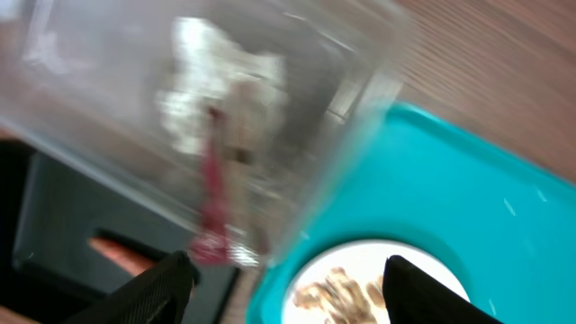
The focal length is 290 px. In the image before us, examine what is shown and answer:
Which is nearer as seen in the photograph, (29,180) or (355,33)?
(355,33)

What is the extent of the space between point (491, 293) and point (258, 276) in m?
0.240

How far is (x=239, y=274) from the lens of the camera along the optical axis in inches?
12.57

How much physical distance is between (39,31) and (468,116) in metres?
0.416

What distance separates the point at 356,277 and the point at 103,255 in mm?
283

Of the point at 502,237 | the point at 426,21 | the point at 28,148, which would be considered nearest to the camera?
the point at 426,21

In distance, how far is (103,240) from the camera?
0.326 m

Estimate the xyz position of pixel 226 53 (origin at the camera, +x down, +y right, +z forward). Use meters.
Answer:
(-0.099, -0.057, 0.266)

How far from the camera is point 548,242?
0.277 meters

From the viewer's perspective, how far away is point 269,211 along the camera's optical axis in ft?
0.984

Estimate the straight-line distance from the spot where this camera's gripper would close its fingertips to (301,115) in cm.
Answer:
19.7

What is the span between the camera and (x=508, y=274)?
288 millimetres

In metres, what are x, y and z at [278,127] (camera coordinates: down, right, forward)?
(-0.034, -0.010, 0.280)

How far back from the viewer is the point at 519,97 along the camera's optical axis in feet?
0.843

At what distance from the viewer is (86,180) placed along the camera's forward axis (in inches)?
12.34

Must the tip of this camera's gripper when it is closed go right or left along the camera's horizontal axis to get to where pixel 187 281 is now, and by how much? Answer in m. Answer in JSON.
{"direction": "left", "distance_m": 0.032}

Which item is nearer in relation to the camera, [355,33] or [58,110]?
[355,33]

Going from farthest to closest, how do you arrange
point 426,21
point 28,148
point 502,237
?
point 28,148
point 502,237
point 426,21

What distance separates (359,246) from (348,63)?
17.2 cm

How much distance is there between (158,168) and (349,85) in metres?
0.208

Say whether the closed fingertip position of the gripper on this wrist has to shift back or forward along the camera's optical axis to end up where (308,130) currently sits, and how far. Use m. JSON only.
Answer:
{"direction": "forward", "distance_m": 0.182}

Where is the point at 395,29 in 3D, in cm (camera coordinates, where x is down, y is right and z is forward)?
(-11.8, 9.4, 25.6)

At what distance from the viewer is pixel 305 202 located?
291 millimetres

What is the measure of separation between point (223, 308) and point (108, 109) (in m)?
0.248

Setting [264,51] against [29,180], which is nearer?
[264,51]

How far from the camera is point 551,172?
0.872 ft

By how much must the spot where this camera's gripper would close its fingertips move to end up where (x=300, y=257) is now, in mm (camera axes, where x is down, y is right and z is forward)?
(66, 13, 213)
